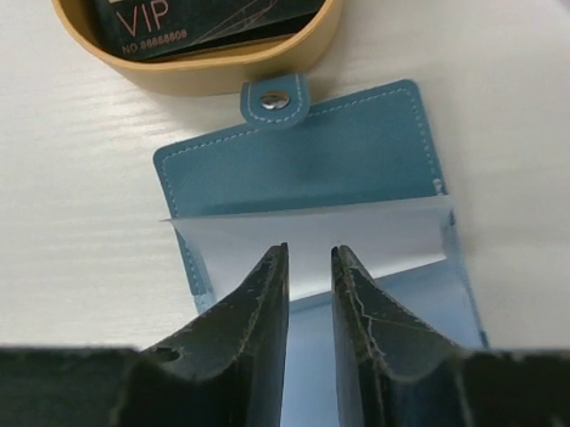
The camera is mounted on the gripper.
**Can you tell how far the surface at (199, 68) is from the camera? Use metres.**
Maybe 0.171m.

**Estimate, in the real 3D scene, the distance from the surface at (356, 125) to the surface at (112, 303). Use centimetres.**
I'd say 11.9cm.

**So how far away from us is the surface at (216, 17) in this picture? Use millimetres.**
Somewhere near 193mm.

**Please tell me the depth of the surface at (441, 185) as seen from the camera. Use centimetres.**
Maybe 19.4cm.

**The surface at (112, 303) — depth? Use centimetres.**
The surface at (112, 303) sits about 21.4cm away.

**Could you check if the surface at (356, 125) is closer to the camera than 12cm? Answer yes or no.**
No

